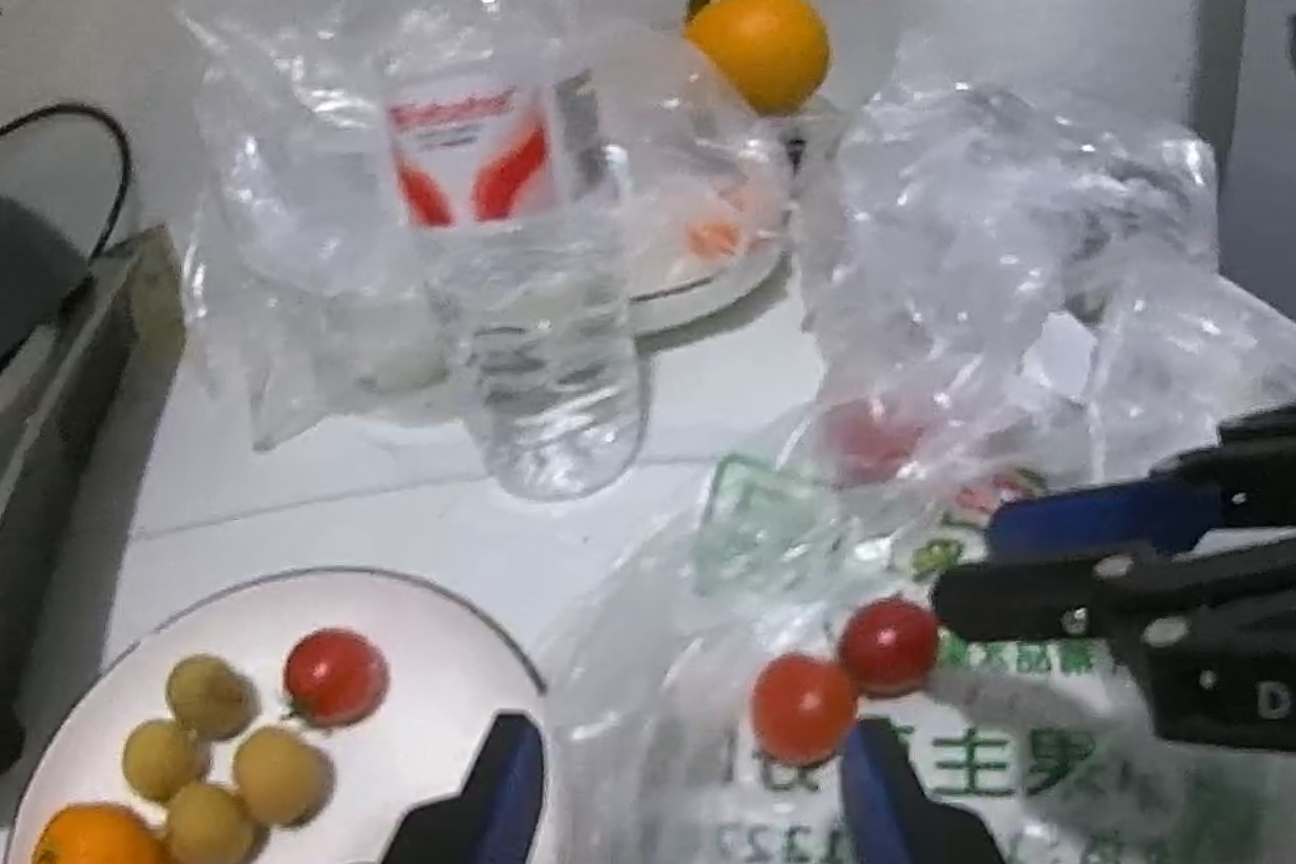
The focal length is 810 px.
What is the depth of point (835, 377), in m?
0.259
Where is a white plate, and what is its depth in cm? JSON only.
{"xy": [453, 663], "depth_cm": 21.2}
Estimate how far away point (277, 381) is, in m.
0.334
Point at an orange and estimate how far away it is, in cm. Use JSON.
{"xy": [759, 36], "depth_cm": 42.0}
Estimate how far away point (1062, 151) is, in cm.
21.4
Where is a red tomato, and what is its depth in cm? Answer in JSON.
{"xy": [804, 705], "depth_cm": 19.2}
